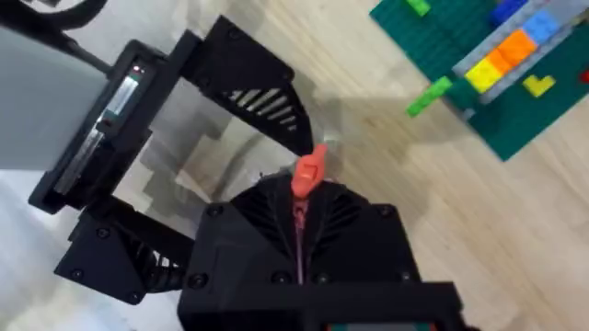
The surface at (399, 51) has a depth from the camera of 269 millimeters.
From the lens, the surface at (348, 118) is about 278 millimeters away.
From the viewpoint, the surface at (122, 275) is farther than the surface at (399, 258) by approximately 65 millimeters.
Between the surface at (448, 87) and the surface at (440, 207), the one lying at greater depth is the surface at (440, 207).
